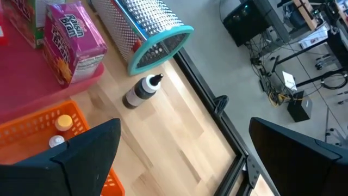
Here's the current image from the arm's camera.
What two moves in the plane perpendicular to the gripper's axis would put the TCP in line with the orange basket at (32, 130)?
20.4 centimeters left, then 7.3 centimeters down.
How far does the arm still need to advance before the fingertips are even with the orange basket at (32, 130)?
About 11.2 centimeters.
